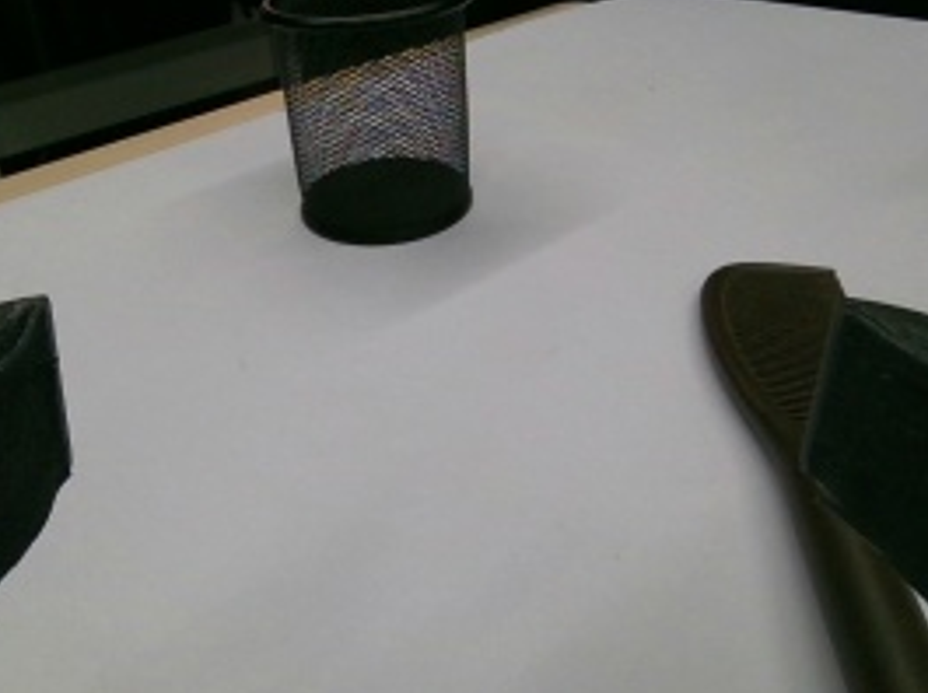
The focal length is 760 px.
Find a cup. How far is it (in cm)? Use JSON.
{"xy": [362, 26], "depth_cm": 28.5}
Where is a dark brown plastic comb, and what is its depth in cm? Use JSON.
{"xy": [772, 302], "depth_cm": 27.0}
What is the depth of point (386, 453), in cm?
23.3
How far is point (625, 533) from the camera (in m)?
0.201
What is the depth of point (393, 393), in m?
0.256
